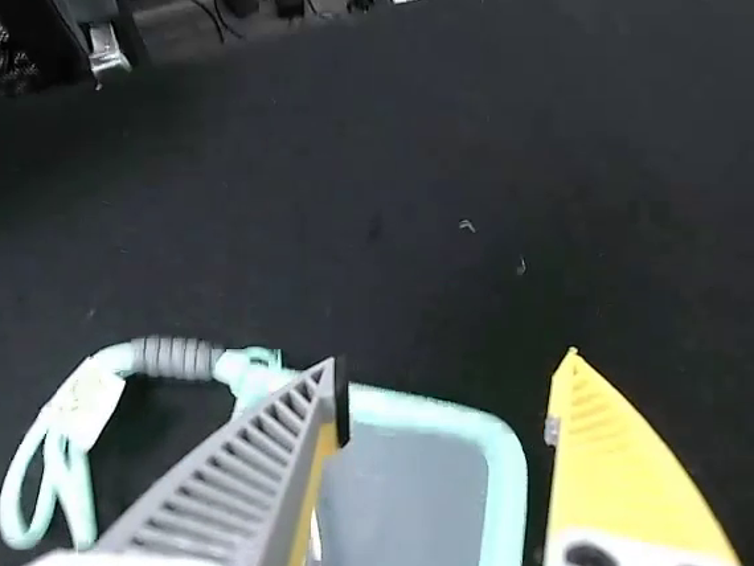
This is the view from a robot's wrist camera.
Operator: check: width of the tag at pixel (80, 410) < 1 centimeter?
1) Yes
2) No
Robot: 2) No
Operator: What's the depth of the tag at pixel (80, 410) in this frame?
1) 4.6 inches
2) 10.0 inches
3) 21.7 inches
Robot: 2) 10.0 inches
